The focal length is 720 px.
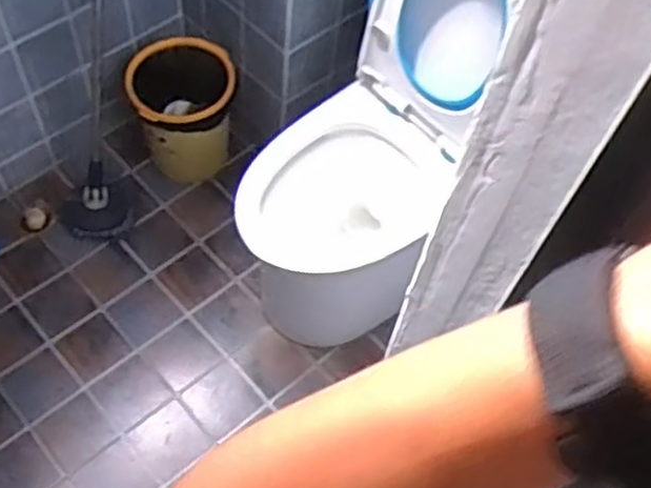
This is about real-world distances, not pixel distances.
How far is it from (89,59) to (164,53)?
0.584ft

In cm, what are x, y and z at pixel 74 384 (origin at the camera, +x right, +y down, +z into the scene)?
(-57.7, 32.0, 158.1)

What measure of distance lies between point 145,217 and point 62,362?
45.5cm

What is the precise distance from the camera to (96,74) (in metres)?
1.676

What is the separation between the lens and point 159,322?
167.9 cm

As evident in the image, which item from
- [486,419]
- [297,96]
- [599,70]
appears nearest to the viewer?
[486,419]

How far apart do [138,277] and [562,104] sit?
1488 mm

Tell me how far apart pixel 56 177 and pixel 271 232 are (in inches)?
31.38

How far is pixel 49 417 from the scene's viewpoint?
5.060 ft

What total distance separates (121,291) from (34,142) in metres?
0.464

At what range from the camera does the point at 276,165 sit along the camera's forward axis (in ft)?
4.850

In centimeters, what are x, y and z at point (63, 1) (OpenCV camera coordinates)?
(-56.9, -51.2, 160.8)

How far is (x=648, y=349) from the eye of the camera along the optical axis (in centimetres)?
17.7

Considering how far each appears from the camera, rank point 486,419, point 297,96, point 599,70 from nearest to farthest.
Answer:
point 486,419
point 599,70
point 297,96

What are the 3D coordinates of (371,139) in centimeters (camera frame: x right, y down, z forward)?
(8.9, -20.8, 157.0)

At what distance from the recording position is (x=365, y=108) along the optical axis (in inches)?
61.22

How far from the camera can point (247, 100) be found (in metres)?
1.877

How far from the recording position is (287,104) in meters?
1.786

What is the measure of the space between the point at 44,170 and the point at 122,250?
334 mm

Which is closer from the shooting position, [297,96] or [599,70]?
[599,70]

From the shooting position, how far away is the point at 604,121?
0.371 meters

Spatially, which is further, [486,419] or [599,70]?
[599,70]
